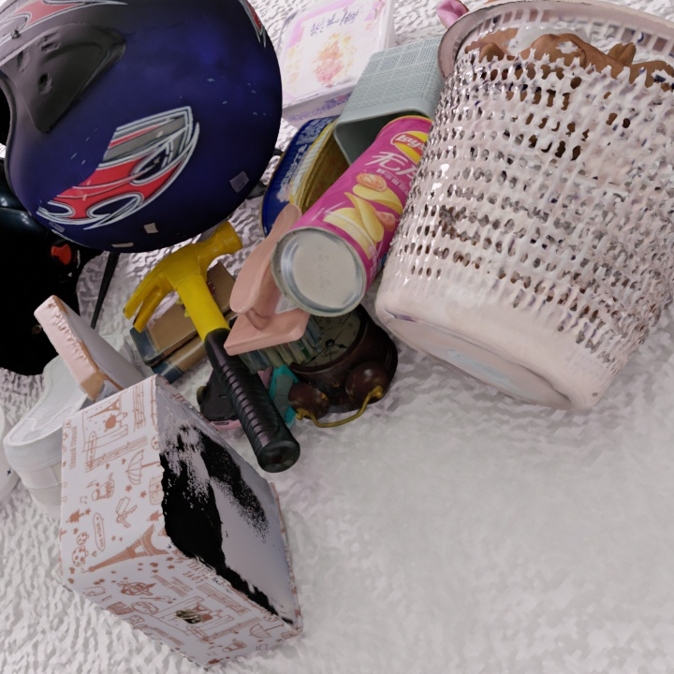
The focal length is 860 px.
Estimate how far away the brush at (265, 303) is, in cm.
65.3
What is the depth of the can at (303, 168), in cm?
79.5
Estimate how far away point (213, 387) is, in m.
0.714
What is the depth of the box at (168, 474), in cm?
62.3
